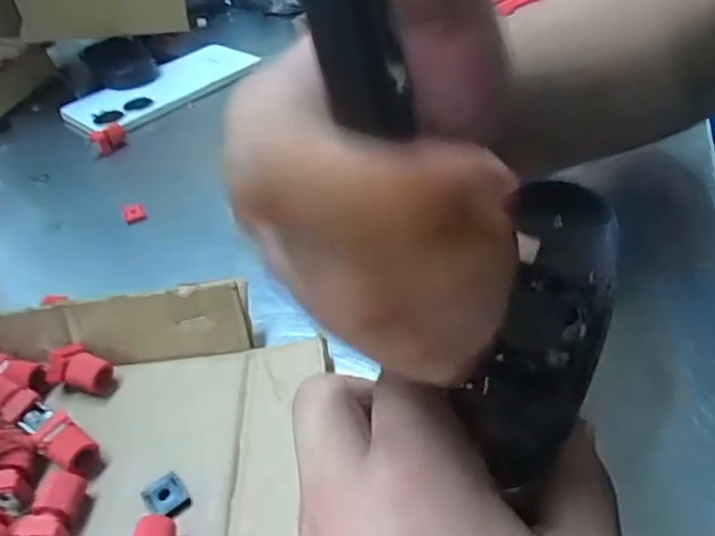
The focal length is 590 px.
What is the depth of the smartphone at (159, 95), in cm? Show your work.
Opposite edges: (73, 127), (251, 53)
Physical span parallel to the image plane ~ 16.3 cm
Span in the image = sqrt((251 - 73)**2 + (127 - 53)**2) = 193 px
Distance from the camera = focal length * physical span / span in the image = 590 * 16.3 / 193 = 49.8 cm
